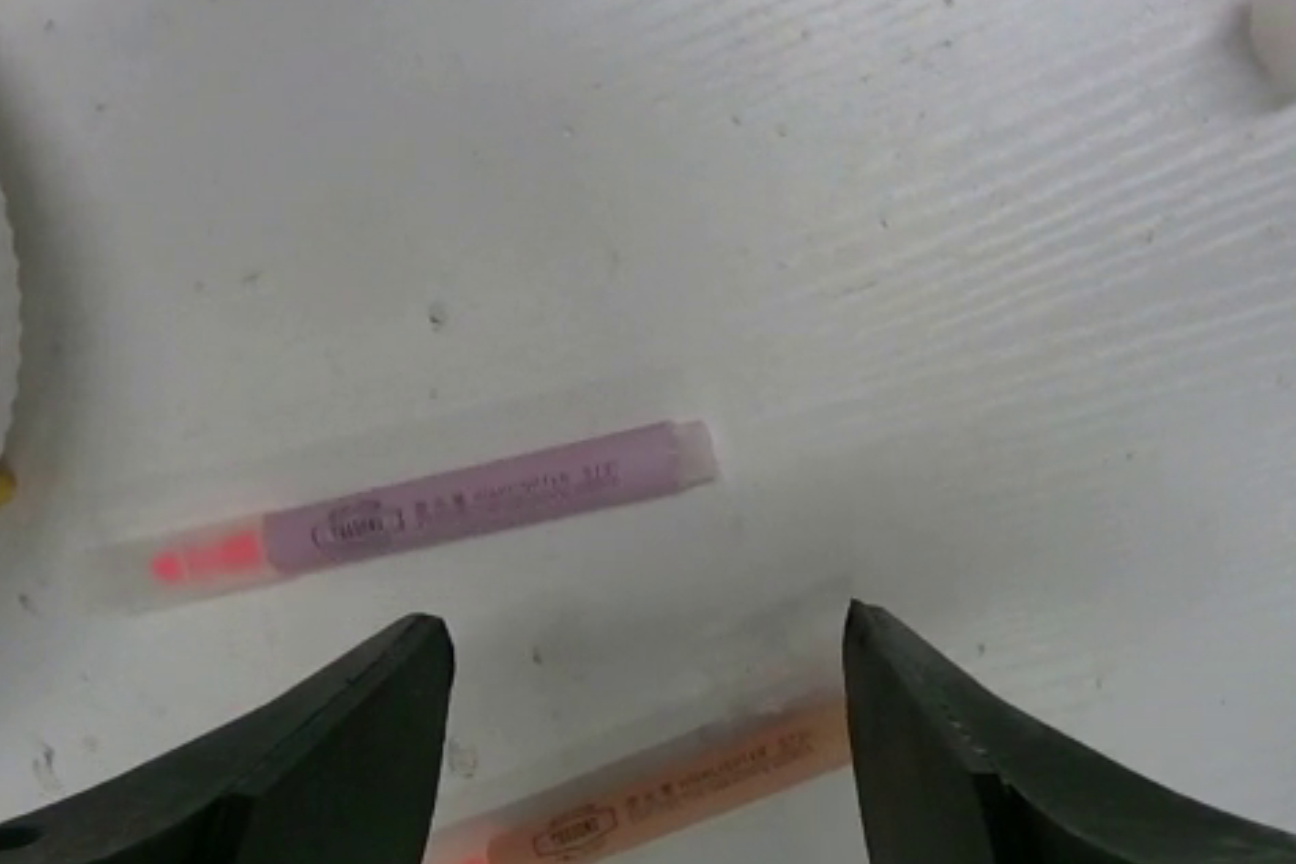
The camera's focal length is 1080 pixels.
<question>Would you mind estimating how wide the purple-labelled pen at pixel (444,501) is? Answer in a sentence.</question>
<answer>The purple-labelled pen at pixel (444,501) is roughly 1.2 centimeters across.</answer>
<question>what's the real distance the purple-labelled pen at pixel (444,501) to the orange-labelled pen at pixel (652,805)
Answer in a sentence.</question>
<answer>Between the purple-labelled pen at pixel (444,501) and the orange-labelled pen at pixel (652,805), the distance is 6.7 centimeters.</answer>
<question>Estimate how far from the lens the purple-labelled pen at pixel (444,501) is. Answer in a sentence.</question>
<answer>The distance between the lens and the purple-labelled pen at pixel (444,501) is 19.2 centimeters.</answer>
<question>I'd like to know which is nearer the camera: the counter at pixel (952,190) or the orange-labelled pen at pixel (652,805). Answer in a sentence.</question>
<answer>Measured from the camera, the closer of the counter at pixel (952,190) and the orange-labelled pen at pixel (652,805) is the counter.</answer>
